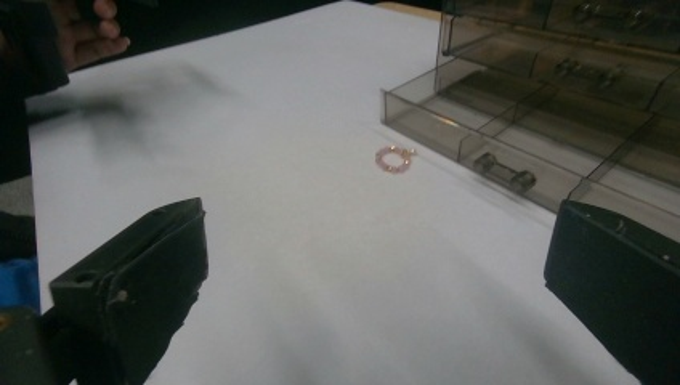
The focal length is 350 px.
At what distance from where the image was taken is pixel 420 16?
20.62 inches

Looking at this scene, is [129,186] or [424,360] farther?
[129,186]

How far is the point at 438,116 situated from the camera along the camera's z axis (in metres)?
0.236

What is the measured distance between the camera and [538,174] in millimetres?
195

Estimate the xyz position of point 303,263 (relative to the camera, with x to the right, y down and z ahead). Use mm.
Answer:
(-19, 39, 188)

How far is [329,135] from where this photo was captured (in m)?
0.284

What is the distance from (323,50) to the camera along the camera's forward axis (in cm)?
43.6

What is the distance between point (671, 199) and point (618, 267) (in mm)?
188

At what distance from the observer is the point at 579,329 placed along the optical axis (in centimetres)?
14.9

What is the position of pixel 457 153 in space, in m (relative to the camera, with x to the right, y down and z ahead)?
(0.080, -0.026, 0.237)

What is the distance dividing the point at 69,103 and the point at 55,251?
0.244 metres

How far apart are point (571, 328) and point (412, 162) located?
135mm

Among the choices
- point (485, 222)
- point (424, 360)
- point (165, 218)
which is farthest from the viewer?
point (485, 222)

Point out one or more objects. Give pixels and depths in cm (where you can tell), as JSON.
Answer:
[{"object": "drawer", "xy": [515, 135], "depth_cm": 26.0}, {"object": "ring", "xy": [393, 158]}]

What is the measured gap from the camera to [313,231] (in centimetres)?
20.5

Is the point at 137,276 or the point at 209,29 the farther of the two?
the point at 209,29

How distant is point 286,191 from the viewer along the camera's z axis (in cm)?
23.5

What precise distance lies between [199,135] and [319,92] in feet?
0.398
